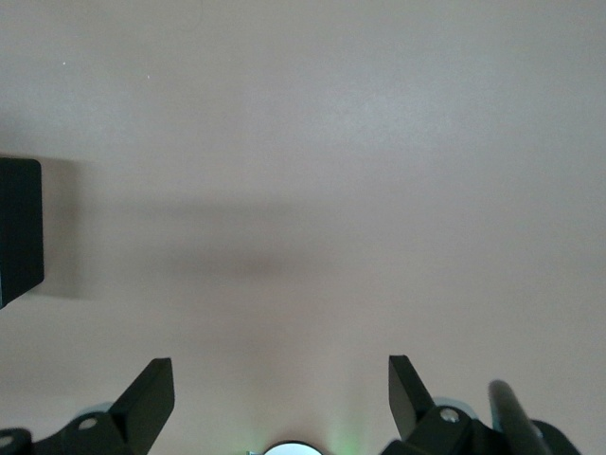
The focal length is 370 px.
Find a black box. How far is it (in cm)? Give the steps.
Location: (22, 251)
Opposite edges: (21, 159), (21, 294)
Apparent size = 294 - 159 = 135 px
Actual size ≈ 22.0 cm
Distance = focal length * actual size / apparent size = 370 * 22.0 / 135 = 60.3 cm
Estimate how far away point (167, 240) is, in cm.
64.1
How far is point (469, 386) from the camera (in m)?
0.67
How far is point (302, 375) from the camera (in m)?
0.68
